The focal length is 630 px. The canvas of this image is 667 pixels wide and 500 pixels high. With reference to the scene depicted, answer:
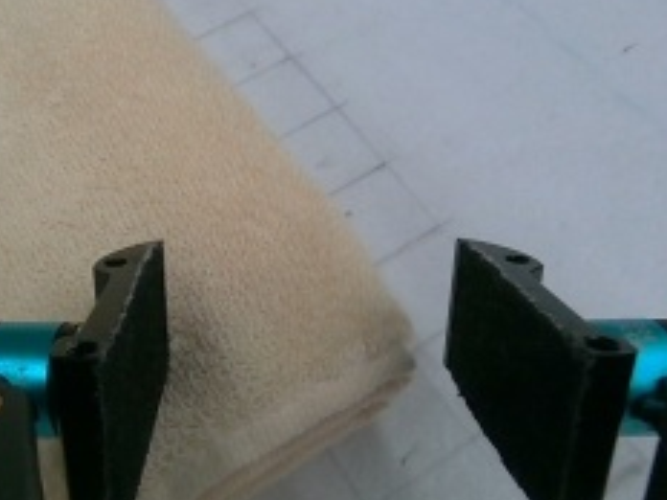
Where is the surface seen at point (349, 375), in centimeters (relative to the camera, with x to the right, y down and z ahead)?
(0.2, 2.0, 9.9)

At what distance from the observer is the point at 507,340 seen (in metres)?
0.09

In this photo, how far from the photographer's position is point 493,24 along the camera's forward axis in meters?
0.17

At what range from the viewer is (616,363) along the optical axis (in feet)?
0.24

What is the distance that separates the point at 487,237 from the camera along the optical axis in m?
0.14

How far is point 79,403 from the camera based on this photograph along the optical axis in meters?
0.07

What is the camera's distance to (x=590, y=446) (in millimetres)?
75

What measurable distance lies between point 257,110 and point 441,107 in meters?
0.04

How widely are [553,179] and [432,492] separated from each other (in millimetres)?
75

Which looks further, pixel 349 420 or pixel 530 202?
pixel 530 202

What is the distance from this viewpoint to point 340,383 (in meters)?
0.10

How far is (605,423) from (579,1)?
0.14 meters

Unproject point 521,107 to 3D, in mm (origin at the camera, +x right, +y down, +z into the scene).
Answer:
(44, -34, 157)

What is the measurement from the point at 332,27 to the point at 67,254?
0.295ft

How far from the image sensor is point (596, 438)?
0.07 metres

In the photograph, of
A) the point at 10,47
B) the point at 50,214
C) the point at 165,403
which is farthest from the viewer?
the point at 10,47

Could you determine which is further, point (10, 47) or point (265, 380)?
point (10, 47)

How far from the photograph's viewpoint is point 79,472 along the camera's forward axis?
67 mm

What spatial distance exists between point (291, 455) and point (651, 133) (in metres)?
0.12

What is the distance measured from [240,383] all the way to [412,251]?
0.181ft

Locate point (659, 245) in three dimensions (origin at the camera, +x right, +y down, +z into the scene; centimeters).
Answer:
(6.8, -0.1, 14.3)

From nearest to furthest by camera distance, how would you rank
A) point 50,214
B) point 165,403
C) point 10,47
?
point 165,403
point 50,214
point 10,47

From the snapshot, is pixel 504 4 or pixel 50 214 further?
pixel 504 4
